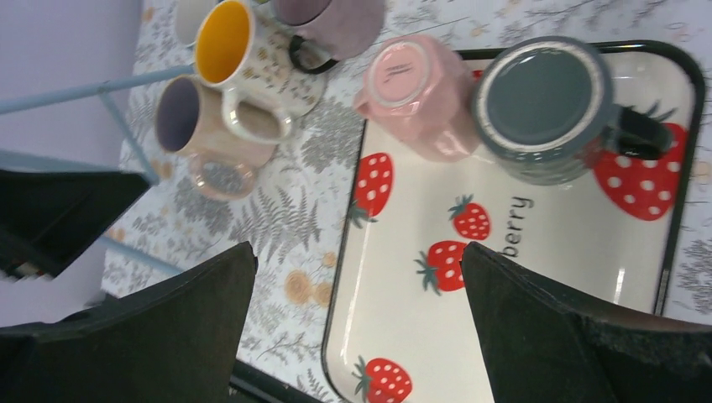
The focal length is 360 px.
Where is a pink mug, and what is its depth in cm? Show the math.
Pixel: (414, 96)
Endpoints: (400, 140), (458, 55)
Size in the image = √((458 - 400)² + (140 - 55)²) = 103 px
Physical size ≈ 7.2 cm
Distance from the camera = focal length · physical size / size in the image = 360 · 7.2 / 103 = 25.2 cm
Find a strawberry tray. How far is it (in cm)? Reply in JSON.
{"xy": [587, 230], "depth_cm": 28.0}
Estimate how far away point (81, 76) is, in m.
0.64
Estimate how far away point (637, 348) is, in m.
0.06
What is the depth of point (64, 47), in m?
0.62
